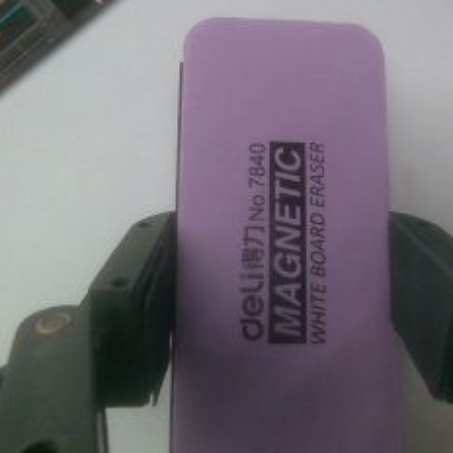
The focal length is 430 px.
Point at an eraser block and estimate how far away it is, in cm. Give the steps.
Position in the image: (288, 383)
Edges: (178, 236), (387, 236)
Apparent size = 387 - 178 = 209 px
Physical size ≈ 4.4 cm
Distance = focal length × physical size / apparent size = 430 × 4.4 / 209 = 9.1 cm
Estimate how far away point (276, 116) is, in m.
0.09
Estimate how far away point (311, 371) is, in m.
0.09
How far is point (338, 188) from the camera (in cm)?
8.9
